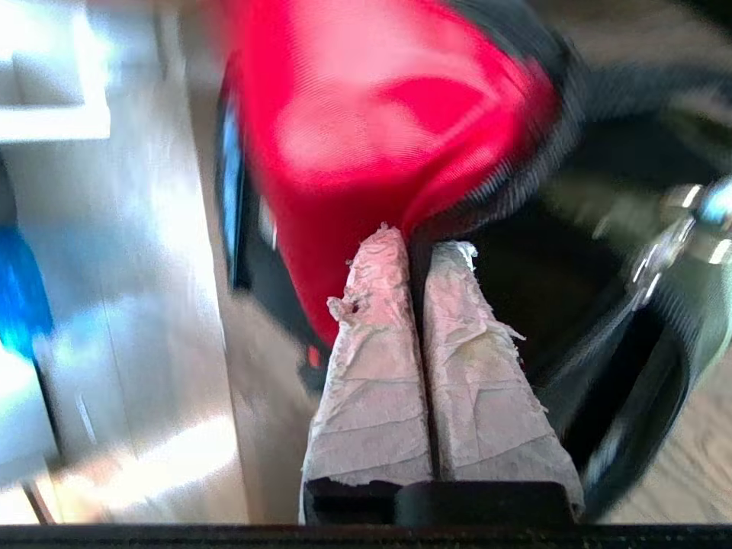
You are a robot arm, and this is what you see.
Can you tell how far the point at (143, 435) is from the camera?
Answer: Approx. 122 cm.
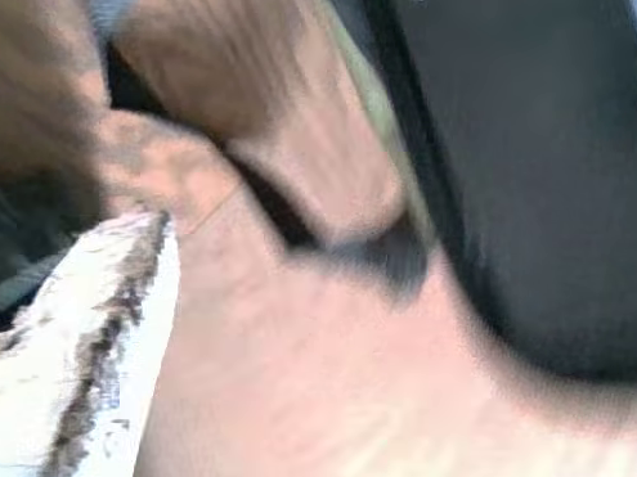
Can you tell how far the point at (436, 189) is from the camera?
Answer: Approx. 27 cm.
